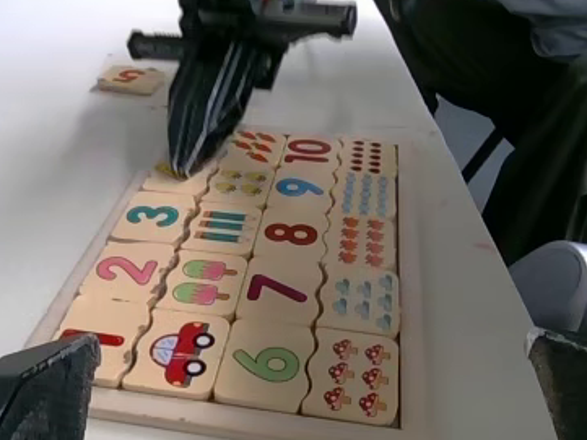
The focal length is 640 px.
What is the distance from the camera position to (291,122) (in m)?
0.361

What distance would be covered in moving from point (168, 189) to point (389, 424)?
0.495ft

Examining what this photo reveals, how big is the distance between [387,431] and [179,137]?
16.8cm

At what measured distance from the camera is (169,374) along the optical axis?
7.58 inches

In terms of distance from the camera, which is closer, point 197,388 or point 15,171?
point 197,388

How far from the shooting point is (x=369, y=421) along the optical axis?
184 mm

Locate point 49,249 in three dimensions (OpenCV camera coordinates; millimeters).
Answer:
(-97, 12, 251)

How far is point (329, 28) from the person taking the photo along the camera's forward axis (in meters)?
0.318

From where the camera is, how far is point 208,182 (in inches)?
11.59

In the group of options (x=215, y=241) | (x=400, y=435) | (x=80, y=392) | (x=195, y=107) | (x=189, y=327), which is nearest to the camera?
(x=80, y=392)

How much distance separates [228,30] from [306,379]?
185mm

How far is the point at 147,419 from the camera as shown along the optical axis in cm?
18.1

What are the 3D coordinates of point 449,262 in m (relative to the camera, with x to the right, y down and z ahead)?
(0.062, 0.017, 0.260)

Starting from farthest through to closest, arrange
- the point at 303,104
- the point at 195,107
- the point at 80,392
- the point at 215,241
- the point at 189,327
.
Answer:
the point at 303,104, the point at 195,107, the point at 215,241, the point at 189,327, the point at 80,392

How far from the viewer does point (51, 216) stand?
10.64 inches

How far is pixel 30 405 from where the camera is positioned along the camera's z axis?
0.229ft

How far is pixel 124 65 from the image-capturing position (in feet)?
1.384

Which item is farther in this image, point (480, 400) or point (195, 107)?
point (195, 107)

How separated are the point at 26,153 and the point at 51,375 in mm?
266

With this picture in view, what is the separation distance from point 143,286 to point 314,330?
0.064 metres

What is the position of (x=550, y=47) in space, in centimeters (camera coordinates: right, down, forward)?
(40.0, -26.6, 105.2)

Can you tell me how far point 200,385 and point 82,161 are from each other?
0.165 m

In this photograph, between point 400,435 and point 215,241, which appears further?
point 215,241
